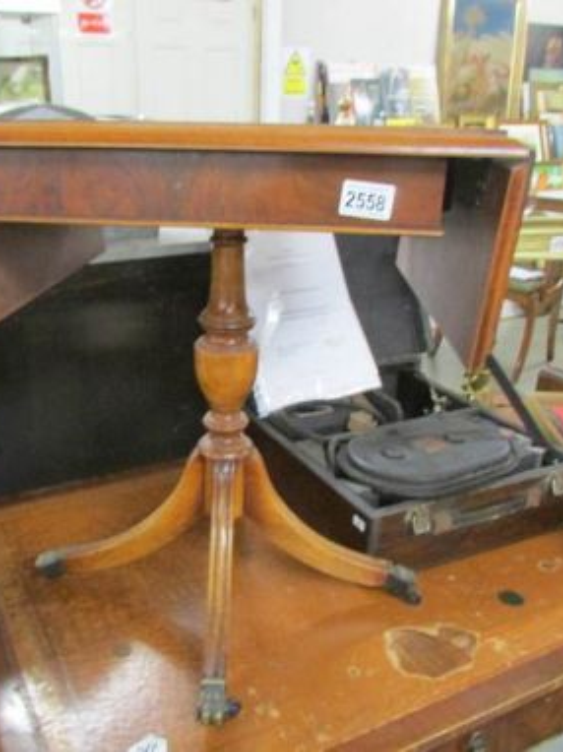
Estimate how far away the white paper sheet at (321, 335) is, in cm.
113.5
